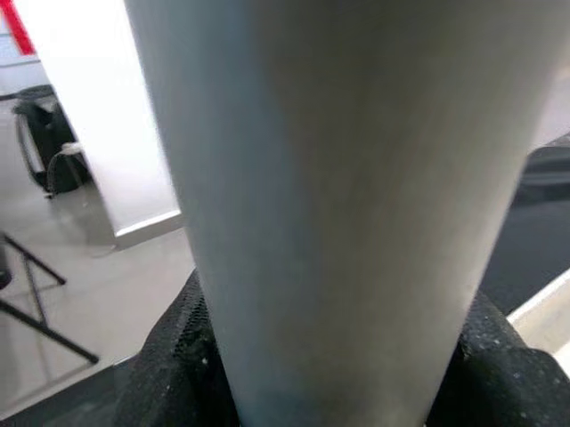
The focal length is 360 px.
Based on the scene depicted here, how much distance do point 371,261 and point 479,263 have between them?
0.063ft

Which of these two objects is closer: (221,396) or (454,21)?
(454,21)

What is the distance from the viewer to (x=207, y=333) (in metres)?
0.063

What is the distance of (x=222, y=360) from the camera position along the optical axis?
0.198ft

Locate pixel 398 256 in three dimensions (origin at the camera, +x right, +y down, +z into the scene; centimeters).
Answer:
(1.4, 0.5, 4.5)

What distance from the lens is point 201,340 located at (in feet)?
0.203

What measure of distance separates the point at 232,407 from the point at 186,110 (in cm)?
5.2

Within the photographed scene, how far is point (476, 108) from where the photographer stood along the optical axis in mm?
38

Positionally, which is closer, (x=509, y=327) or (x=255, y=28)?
(x=255, y=28)

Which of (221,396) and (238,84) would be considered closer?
(238,84)

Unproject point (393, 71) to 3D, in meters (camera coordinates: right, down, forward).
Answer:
(0.011, -0.014, 0.035)

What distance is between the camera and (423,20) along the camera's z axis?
0.033m

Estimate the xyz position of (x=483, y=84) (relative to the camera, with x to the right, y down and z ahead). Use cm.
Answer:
(2.1, -1.4, 3.7)

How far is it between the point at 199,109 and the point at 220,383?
4.7cm

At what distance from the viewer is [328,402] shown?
0.056 m

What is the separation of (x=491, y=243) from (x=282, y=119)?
0.036 meters

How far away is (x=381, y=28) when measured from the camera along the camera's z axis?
3.3cm

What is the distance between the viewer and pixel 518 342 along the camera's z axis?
62 millimetres

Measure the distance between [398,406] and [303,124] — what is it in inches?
1.88

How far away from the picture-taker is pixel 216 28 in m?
0.035
